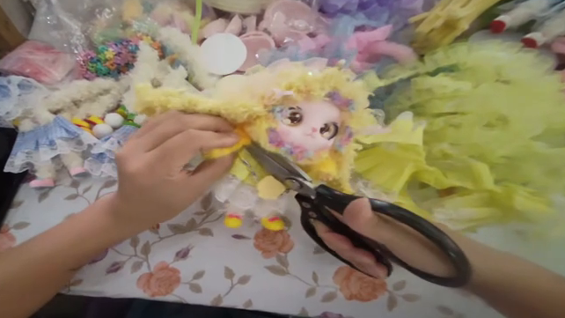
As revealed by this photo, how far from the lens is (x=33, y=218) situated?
0.216 m

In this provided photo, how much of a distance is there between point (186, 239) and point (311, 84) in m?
0.199

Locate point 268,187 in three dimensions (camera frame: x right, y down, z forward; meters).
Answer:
(-0.012, 0.029, 0.214)

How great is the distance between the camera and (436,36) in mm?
390

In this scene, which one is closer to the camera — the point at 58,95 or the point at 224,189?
the point at 224,189

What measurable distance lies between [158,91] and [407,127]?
240 millimetres

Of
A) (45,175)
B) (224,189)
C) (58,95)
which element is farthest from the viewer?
(58,95)

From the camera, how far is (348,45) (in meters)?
0.362

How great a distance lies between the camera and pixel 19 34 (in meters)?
0.300

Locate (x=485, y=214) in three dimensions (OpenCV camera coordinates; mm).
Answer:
(177, 71, 309)

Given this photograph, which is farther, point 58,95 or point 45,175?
point 58,95

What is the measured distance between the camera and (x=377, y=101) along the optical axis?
0.395 meters

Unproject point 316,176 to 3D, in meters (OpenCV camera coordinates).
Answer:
(0.024, 0.020, 0.237)

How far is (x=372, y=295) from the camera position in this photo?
0.883 ft

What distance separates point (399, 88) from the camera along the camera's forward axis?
386mm

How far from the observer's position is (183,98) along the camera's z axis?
18.4 centimetres

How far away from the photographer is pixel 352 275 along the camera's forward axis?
271 mm

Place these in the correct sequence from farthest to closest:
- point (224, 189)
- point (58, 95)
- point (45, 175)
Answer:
1. point (58, 95)
2. point (45, 175)
3. point (224, 189)

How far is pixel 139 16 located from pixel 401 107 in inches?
13.81

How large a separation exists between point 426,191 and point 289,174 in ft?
0.718

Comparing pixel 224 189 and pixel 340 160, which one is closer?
pixel 224 189

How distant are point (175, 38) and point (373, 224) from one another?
0.306m

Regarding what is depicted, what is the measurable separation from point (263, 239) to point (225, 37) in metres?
0.297
